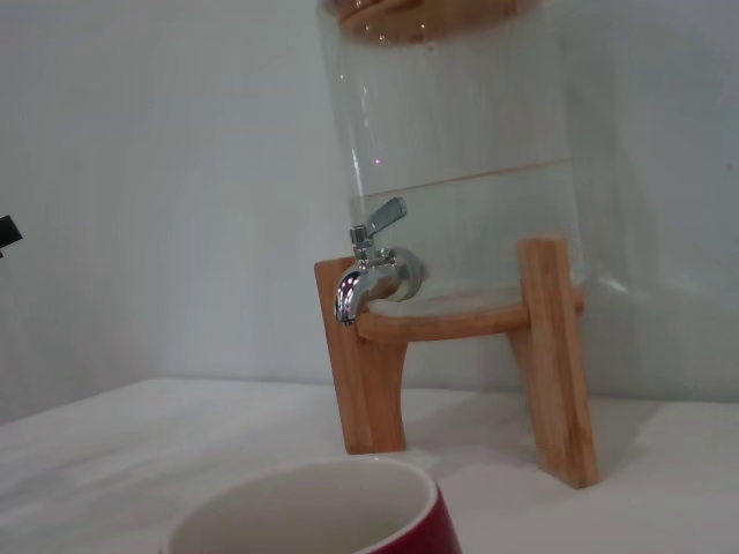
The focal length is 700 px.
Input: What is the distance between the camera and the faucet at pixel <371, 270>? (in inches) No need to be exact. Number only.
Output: 16
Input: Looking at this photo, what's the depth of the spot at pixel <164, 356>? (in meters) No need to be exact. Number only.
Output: 0.92
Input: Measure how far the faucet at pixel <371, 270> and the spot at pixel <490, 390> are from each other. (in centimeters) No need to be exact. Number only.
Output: 25
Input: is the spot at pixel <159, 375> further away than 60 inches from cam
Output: no
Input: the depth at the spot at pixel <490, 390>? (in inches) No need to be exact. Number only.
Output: 24
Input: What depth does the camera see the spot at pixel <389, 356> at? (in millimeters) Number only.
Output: 482
